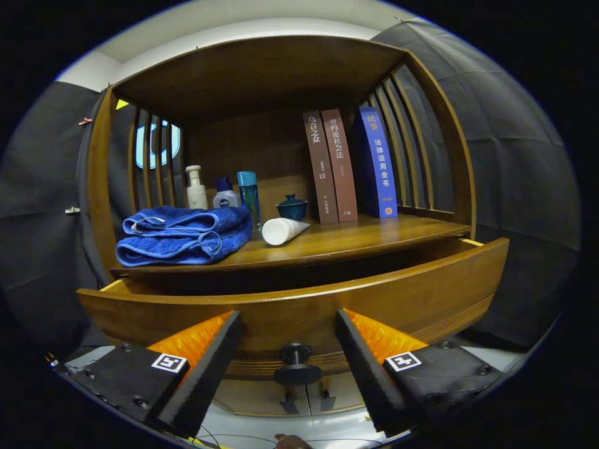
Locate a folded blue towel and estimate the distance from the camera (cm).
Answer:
(184, 234), 21.5 cm

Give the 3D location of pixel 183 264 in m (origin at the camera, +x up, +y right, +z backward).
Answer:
(-0.052, -0.136, -0.208)

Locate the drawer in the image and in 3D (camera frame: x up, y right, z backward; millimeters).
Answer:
(296, 299), at (-62, -2, -138)

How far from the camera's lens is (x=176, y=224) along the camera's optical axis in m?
0.241

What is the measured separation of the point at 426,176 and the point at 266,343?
37.2 cm

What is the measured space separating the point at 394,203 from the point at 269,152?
13.88 inches

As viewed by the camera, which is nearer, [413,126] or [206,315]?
[206,315]

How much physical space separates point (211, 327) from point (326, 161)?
1.194 ft

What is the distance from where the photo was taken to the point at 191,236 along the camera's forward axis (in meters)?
0.219

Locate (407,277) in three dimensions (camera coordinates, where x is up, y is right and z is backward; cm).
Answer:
(-4.7, 8.7, -14.2)

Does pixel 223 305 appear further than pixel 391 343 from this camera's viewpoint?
Yes

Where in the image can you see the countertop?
(359,240)

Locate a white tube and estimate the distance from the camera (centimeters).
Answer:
(282, 230), 25.9 centimeters

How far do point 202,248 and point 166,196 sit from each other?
315 mm

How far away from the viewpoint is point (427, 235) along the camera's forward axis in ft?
0.727

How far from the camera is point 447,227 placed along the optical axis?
0.241 metres

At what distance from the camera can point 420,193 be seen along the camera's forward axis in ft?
1.184

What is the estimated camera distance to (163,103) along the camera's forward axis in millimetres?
304

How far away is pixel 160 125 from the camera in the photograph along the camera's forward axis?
354 millimetres

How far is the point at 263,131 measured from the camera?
51.2 cm

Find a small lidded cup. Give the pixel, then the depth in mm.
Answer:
[292,206], 431 mm

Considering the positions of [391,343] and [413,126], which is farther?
[413,126]
